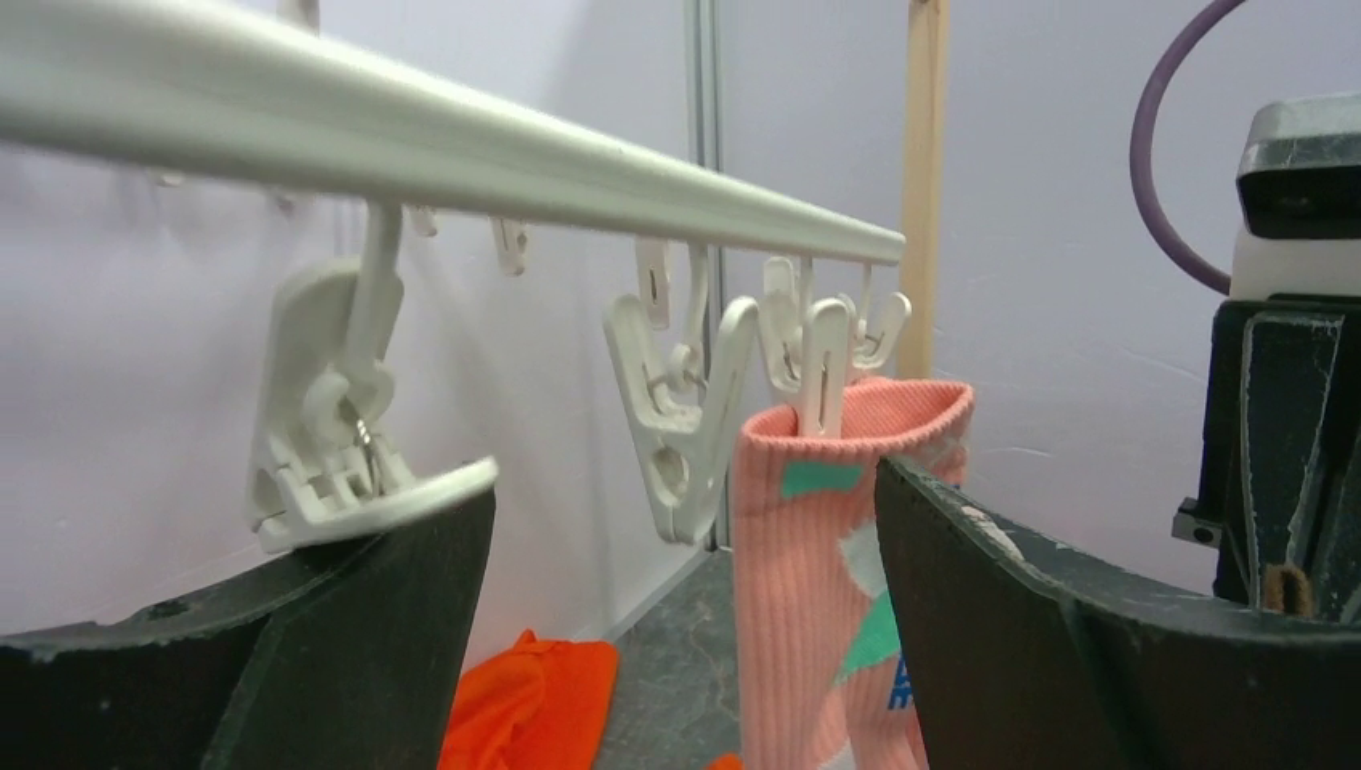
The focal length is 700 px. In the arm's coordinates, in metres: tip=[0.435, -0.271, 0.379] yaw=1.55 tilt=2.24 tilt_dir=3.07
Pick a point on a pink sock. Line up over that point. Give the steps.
Pink sock: pixel (828, 714)
Going straight down, the gripper lands at: (682, 474)
Offset right in the image ≈ 0.041 m
Offset up in the image ≈ 0.060 m, ignoring height (the point only appears below the landing spot because of the viewpoint)
Image right, in the arm's axes = (cos(yaw), sin(yaw)) = (cos(1.55), sin(1.55)) = (0.021, 1.000)
Image up, in the arm's axes = (-sin(yaw), cos(yaw)) = (-1.000, 0.021)
Move = offset right · image right + offset up · image up = 0.041 · (0.021, 1.000) + 0.060 · (-1.000, 0.021) = (-0.059, 0.042) m
New position = tip + move = (0.435, -0.271) + (-0.059, 0.042) = (0.376, -0.229) m
Distance to move = √((-0.059)² + 0.042²) = 0.072 m
Lined up before moving (within 0.02 m)? 0.072 ≥ 0.02, so no
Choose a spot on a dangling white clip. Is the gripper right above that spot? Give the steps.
Dangling white clip: pixel (337, 490)
Going straight down, the gripper lands at: (682, 474)
Offset right in the image ≈ -0.043 m
Offset up in the image ≈ -0.055 m
Image right, in the arm's axes = (cos(yaw), sin(yaw)) = (cos(1.55), sin(1.55)) = (0.021, 1.000)
Image up, in the arm's axes = (-sin(yaw), cos(yaw)) = (-1.000, 0.021)
Move = offset right · image right + offset up · image up = -0.043 · (0.021, 1.000) + (-0.055) · (-1.000, 0.021) = (0.054, -0.044) m
New position = tip + move = (0.435, -0.271) + (0.054, -0.044) = (0.489, -0.315) m
Distance to move = √(0.054² + (-0.044)²) = 0.070 m
Lined up (within 0.02 m)? 0.070 ≥ 0.02, so no
